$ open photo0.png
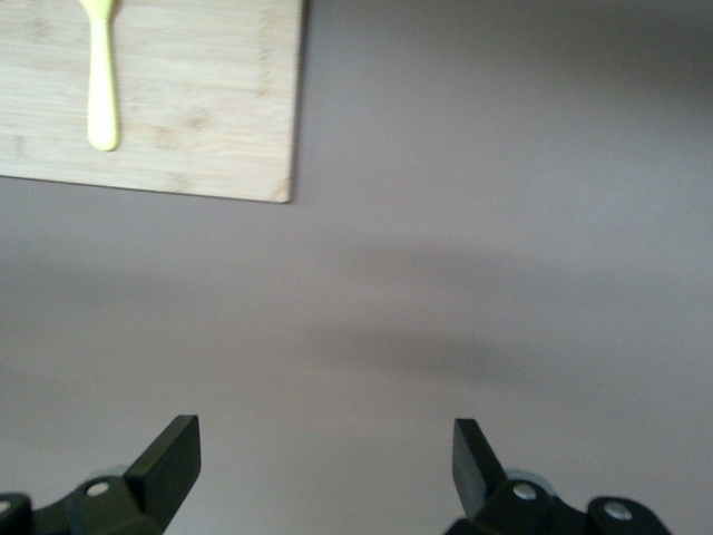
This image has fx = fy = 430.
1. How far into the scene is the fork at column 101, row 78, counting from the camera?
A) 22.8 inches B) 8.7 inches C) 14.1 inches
C
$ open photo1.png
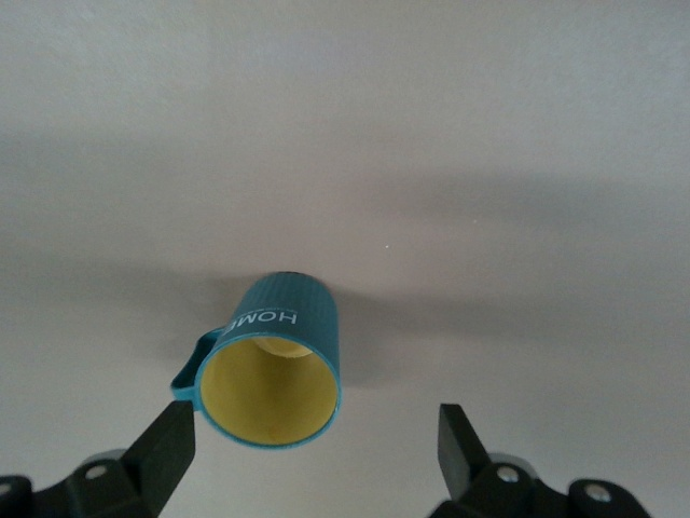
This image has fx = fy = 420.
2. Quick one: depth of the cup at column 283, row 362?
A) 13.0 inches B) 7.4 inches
A
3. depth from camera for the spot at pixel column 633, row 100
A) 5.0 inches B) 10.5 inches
B
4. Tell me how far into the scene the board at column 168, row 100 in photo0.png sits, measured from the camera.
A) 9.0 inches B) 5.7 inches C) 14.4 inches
C
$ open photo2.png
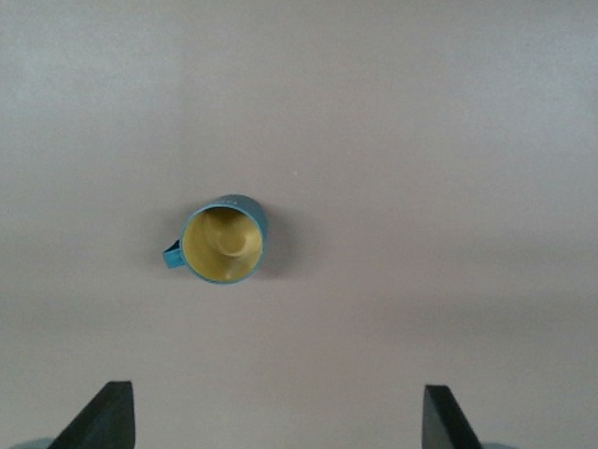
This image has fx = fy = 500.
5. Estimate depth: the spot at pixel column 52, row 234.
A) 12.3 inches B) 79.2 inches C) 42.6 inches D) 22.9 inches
D
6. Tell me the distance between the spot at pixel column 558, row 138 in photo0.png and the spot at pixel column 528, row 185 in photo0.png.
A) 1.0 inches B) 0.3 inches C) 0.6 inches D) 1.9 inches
D
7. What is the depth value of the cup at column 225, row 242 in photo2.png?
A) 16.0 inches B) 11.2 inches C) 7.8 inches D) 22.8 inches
D
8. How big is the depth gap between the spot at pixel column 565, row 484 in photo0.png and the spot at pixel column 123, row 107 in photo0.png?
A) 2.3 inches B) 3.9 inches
B
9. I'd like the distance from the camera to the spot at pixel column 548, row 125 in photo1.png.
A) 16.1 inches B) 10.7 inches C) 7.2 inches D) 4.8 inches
B
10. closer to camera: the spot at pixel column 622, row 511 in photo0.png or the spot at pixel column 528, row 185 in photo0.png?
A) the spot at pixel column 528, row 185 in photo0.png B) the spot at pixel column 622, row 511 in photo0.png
B
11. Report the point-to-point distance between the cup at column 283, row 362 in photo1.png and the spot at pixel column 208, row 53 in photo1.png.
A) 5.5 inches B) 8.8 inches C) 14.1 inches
B
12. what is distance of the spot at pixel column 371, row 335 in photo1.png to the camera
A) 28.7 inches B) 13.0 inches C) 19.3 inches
B
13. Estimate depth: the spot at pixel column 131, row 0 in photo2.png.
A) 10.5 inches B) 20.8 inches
B
